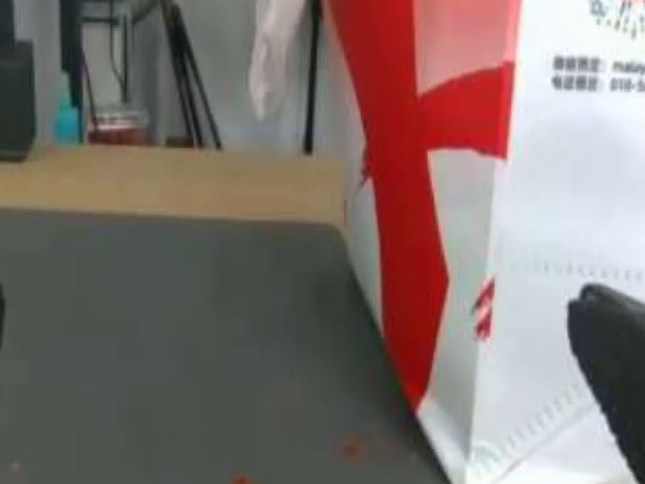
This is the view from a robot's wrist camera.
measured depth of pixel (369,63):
36.1 centimeters
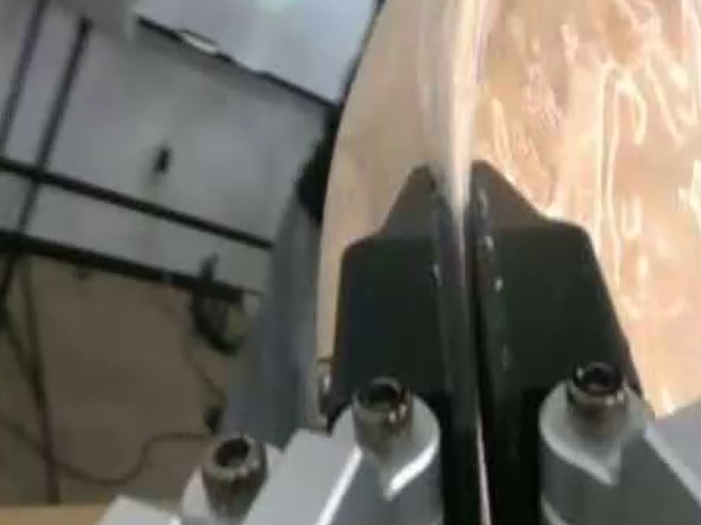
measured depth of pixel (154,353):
278.1 centimeters
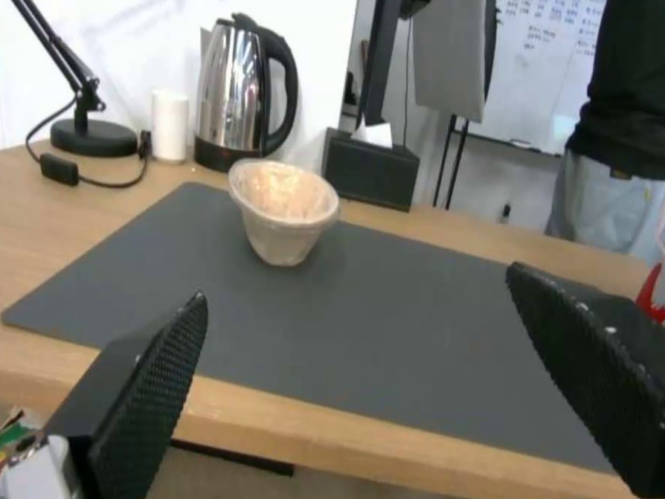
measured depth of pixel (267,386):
28.7 centimeters
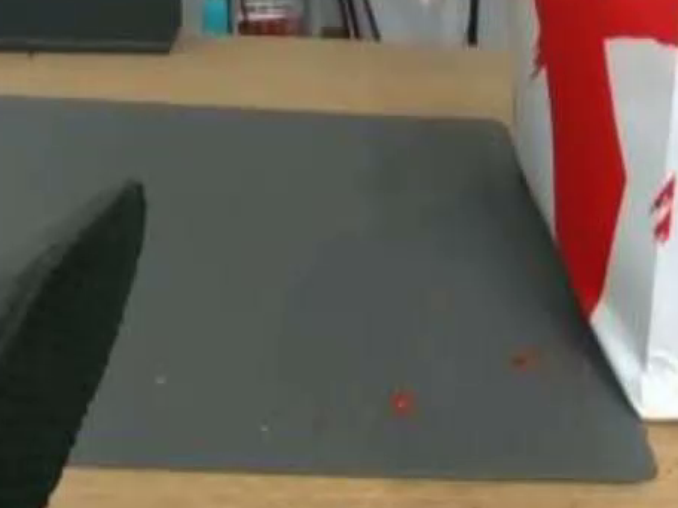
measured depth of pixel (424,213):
49.7 centimeters
